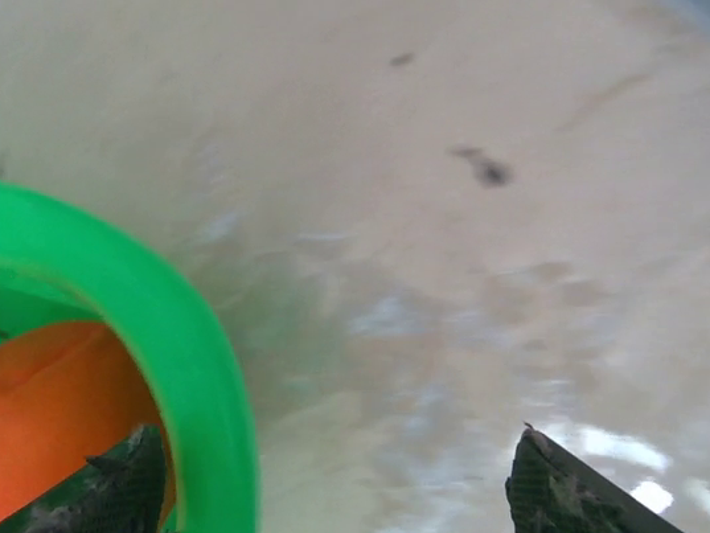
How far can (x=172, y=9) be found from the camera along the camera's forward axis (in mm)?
212

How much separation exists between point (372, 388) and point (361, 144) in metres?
0.09

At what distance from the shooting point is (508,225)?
0.628 feet

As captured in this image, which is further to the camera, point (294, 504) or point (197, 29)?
point (197, 29)

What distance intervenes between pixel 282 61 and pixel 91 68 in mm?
80

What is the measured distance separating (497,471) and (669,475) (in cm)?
5.7

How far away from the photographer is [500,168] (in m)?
0.19

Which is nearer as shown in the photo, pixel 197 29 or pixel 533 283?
pixel 533 283

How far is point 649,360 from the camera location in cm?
18.2

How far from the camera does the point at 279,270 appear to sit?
0.20m

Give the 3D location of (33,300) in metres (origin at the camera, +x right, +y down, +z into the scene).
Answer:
(-0.120, 0.013, 0.190)

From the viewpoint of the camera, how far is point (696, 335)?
0.18 meters

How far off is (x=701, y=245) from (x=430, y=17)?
0.13 metres

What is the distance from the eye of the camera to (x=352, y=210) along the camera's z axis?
0.645ft

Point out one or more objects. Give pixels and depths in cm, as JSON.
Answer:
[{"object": "red-orange fruit", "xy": [23, 431], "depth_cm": 12.7}]

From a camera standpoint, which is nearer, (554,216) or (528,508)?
(528,508)

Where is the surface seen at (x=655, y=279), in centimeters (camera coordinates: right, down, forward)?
(10.5, 0.5, 18.5)

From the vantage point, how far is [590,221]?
18.9cm
